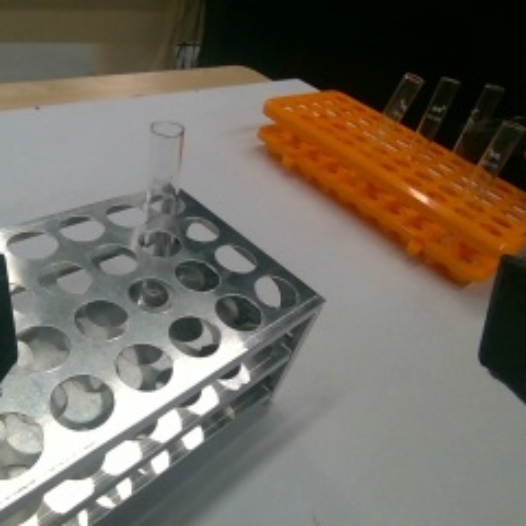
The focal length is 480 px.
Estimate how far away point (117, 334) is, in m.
0.161
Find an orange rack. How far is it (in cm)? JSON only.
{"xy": [395, 178], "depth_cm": 37.6}
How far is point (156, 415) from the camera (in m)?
0.147
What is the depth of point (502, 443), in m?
0.258
